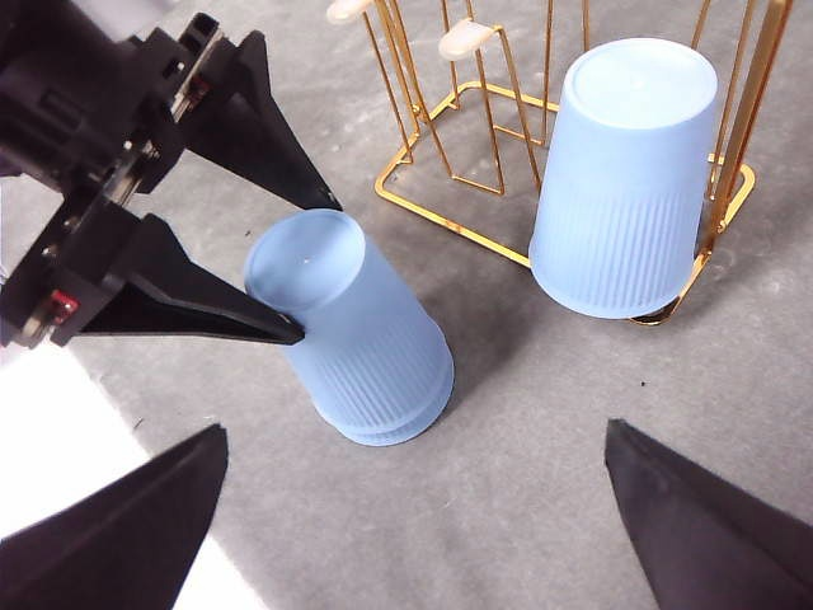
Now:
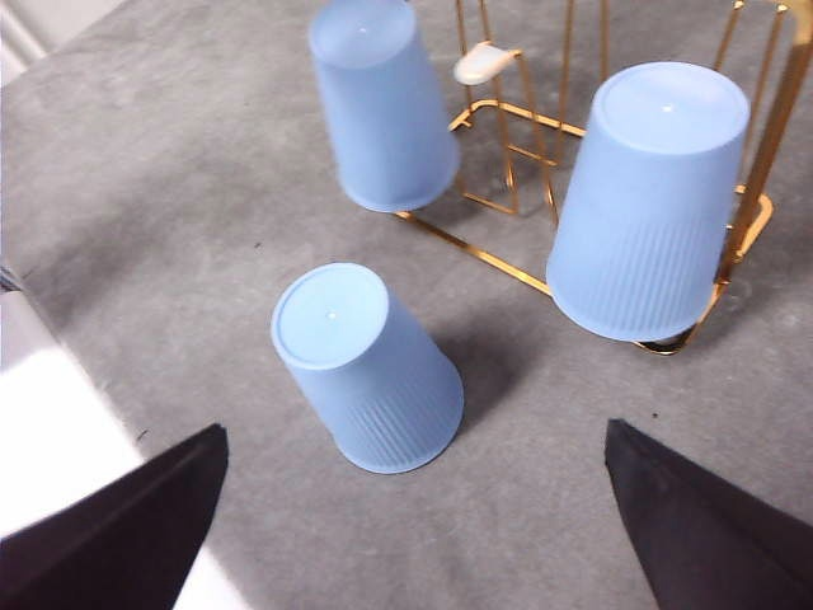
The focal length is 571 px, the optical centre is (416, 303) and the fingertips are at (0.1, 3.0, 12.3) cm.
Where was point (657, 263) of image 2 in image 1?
[635, 239]
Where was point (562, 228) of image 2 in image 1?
[541, 206]
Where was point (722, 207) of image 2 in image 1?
[695, 180]
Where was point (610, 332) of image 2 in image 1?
[594, 310]
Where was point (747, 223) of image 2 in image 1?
[728, 193]
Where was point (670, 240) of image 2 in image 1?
[646, 215]
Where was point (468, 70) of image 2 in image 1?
[450, 46]
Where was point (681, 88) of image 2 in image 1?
[653, 63]
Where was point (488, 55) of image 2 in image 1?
[469, 30]
